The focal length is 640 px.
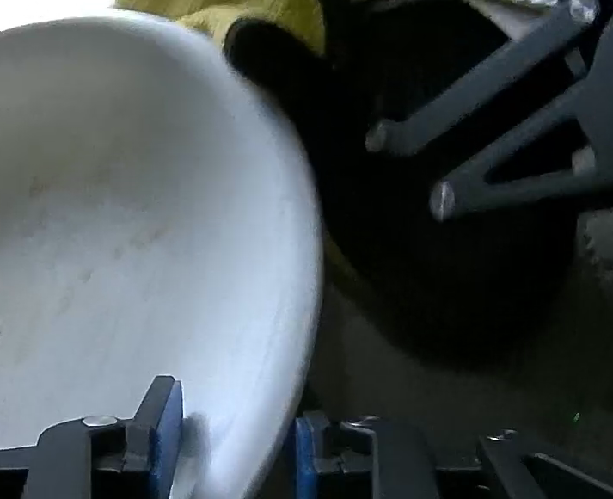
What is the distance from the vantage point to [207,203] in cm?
16.3

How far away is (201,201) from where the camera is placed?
0.539 feet

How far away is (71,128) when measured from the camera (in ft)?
0.640

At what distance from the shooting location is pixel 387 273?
0.168 metres

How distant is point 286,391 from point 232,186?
5.6 centimetres

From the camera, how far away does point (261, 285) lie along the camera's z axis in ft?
0.459

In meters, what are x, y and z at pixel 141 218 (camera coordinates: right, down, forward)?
(-0.047, -0.009, 0.180)

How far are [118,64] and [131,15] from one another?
1.7 cm

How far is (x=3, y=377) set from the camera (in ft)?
0.571

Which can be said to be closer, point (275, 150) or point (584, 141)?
point (584, 141)

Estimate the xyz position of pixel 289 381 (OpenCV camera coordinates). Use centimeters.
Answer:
(-0.3, 2.6, 12.6)

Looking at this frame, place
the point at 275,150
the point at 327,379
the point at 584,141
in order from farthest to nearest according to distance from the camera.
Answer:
the point at 327,379 → the point at 275,150 → the point at 584,141

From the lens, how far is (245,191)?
15.4cm

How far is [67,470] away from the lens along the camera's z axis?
0.081m

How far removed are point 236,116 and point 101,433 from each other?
0.305 ft

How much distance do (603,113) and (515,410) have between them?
0.275ft

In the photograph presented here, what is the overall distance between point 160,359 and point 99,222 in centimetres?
5.1

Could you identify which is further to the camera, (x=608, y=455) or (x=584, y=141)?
(x=608, y=455)

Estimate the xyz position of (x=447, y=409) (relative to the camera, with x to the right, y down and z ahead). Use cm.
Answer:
(3.9, 4.3, 16.7)

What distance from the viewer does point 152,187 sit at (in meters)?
0.179

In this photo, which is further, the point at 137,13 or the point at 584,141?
the point at 137,13

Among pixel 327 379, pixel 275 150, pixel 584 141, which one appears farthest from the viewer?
pixel 327 379

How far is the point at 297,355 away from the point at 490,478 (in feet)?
0.167
